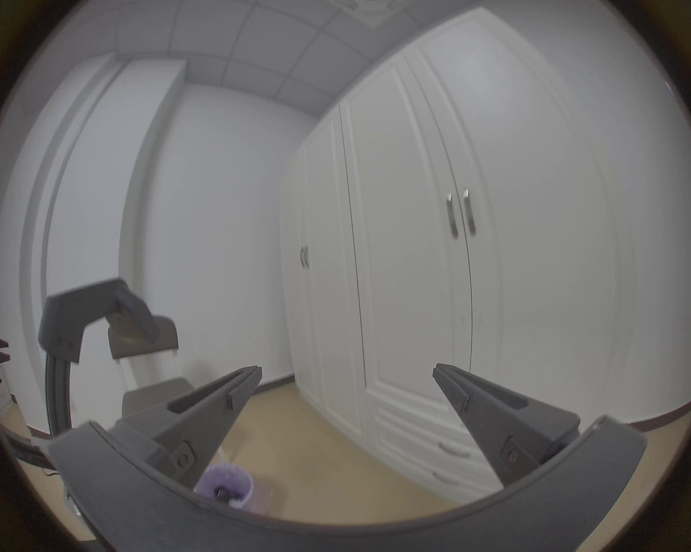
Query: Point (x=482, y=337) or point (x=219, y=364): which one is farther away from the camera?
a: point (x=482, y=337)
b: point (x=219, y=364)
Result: b
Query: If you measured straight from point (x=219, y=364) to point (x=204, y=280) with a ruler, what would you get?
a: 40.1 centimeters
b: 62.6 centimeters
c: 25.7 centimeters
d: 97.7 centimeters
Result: b
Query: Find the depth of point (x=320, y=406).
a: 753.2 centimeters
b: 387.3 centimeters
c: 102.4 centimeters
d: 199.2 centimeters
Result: c
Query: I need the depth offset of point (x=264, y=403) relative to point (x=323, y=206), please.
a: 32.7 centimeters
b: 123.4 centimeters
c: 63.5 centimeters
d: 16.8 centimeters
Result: a
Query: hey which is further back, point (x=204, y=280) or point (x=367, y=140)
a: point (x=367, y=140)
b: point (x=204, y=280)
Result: b
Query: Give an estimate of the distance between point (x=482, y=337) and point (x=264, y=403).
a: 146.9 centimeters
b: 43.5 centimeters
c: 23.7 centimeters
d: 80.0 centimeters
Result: a
